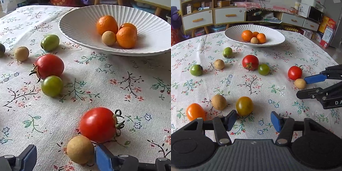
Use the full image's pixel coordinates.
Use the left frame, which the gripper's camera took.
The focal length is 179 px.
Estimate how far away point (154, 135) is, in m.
0.18
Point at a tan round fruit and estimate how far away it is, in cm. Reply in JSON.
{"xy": [80, 149], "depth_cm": 15.8}
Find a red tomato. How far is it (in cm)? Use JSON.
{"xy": [98, 124], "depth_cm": 16.4}
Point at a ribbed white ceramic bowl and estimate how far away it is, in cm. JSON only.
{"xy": [157, 23], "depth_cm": 28.6}
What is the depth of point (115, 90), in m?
0.23
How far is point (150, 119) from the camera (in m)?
0.19
